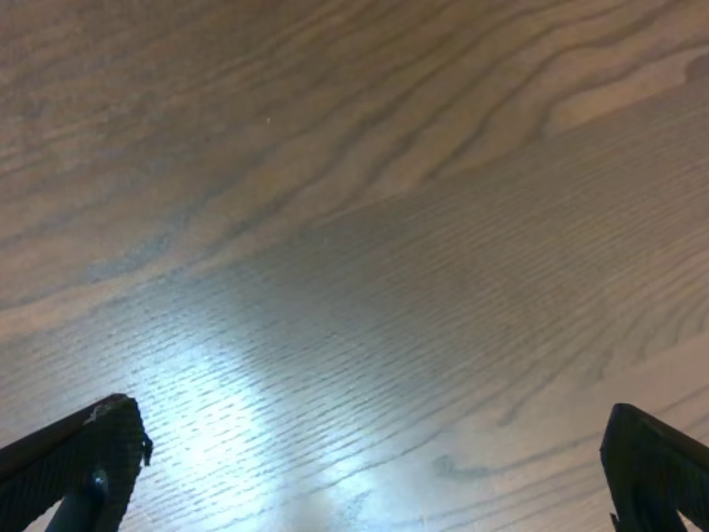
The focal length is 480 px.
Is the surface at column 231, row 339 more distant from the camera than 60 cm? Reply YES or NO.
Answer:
NO.
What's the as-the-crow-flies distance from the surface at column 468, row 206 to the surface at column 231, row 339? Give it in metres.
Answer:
0.157 m.
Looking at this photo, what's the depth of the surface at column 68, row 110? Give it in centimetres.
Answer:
22.7 cm.
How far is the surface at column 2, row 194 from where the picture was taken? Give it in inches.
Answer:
9.1 in.
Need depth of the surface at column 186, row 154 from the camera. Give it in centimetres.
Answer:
24.3 cm.
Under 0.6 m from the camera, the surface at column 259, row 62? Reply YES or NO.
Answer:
YES.
